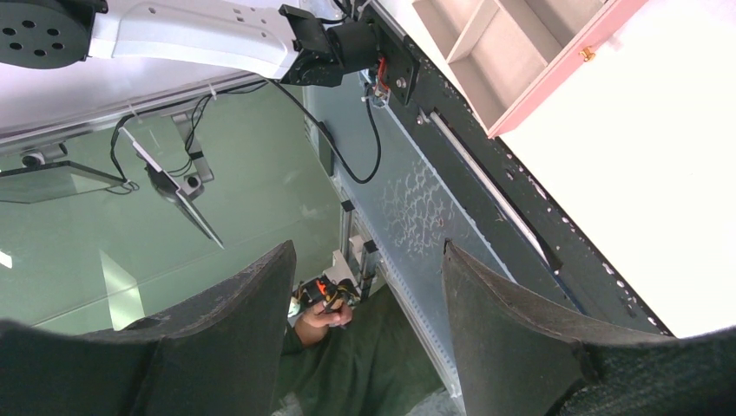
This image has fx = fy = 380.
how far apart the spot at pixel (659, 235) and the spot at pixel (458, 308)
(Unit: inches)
Roughly 9.0 inches
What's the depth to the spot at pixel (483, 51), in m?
Roughly 0.347 metres
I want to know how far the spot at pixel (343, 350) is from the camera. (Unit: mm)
Roughly 1046 millimetres
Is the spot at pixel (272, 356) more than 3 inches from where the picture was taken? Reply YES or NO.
YES
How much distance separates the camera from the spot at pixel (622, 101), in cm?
Roughly 25.3 centimetres
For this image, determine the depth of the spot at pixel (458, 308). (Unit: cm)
Roughly 11.9 centimetres
